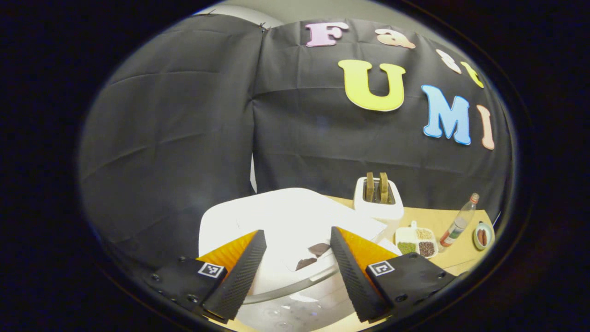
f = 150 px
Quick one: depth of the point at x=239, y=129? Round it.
I'd say 81 centimeters.
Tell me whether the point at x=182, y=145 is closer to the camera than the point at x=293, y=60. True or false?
True.
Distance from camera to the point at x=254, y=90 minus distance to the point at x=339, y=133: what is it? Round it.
About 13 centimeters further away.
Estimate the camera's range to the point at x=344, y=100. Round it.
About 61 centimeters from the camera.
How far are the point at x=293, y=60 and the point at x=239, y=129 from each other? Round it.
I get 58 centimeters.
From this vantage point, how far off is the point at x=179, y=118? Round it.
About 49 centimeters.
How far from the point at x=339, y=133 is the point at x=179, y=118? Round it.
It comes to 79 centimeters.
